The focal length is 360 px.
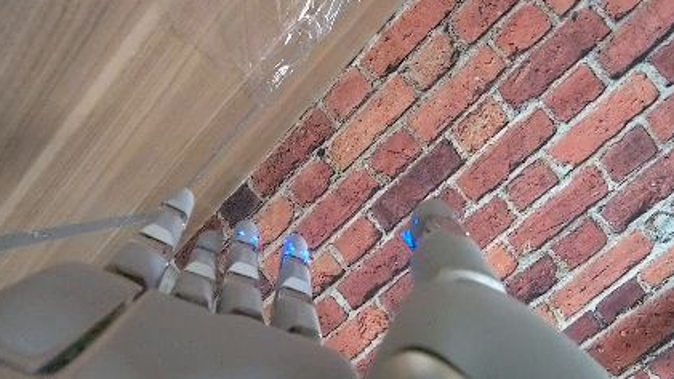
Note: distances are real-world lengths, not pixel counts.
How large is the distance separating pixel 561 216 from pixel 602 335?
0.779 feet

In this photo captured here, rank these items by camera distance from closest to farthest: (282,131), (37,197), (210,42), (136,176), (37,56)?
(37,56)
(37,197)
(210,42)
(136,176)
(282,131)

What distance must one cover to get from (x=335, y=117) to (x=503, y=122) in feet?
0.984

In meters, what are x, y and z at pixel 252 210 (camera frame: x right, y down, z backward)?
(-0.177, 0.041, -0.713)

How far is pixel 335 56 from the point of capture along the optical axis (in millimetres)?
601

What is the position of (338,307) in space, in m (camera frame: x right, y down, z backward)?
(0.000, 0.225, -0.717)

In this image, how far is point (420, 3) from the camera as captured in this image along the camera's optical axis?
28.11 inches

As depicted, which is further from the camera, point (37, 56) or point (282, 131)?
point (282, 131)

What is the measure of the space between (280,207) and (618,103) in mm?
613

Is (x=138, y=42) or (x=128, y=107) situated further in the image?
(x=128, y=107)

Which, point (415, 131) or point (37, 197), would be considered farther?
point (415, 131)

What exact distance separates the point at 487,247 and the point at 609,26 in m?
0.391

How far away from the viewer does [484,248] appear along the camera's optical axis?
0.723 m

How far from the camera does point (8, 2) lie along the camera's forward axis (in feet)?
0.440

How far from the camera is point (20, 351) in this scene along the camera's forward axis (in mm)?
47

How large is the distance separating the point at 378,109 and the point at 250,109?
0.321 m

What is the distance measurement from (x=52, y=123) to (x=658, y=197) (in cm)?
90.6

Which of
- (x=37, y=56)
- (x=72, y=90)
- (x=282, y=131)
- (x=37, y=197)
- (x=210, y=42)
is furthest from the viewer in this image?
(x=282, y=131)

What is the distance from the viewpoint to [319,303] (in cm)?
71.4

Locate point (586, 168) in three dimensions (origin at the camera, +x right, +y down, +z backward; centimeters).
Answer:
(43.4, -2.8, -72.2)

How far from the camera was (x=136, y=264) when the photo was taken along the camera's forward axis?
3.77 inches

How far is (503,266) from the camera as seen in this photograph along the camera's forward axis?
725 millimetres

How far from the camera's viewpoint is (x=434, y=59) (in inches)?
28.06
